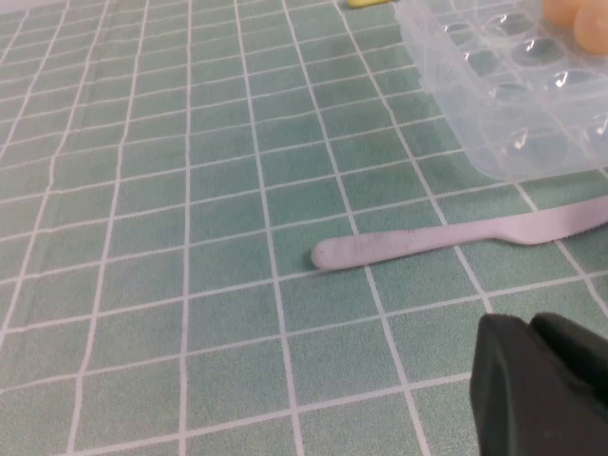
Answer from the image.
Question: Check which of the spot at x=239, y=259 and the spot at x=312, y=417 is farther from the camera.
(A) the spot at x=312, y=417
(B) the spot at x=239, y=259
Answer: B

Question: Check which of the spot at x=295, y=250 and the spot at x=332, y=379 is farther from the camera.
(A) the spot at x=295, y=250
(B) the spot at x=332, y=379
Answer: A

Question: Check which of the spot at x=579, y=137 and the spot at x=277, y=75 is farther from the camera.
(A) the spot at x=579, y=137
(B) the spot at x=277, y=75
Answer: B

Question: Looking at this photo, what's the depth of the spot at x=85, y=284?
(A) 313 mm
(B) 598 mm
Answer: A

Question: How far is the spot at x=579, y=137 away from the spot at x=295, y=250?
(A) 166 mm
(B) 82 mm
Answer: A

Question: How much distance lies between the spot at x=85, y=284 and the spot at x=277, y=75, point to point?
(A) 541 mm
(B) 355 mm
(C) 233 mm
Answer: C

